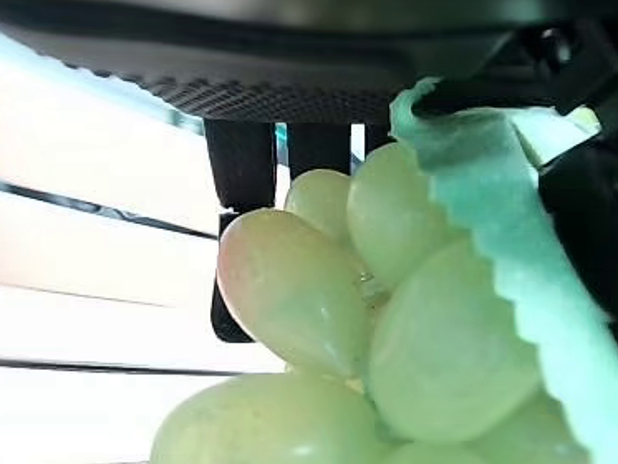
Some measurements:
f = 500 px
**Give me the depth of point (579, 343).**
5.9 cm

**Looking at this photo, what's the depth of point (600, 264)?**
6.0 cm

**distance camera point (486, 73)**
6.8 cm

**what depth is point (438, 141) at**
7.1 cm

**What's the depth of point (506, 449) in this frame?**
6.4 cm

**Need depth of point (564, 264) from the camera.**
6.2 cm

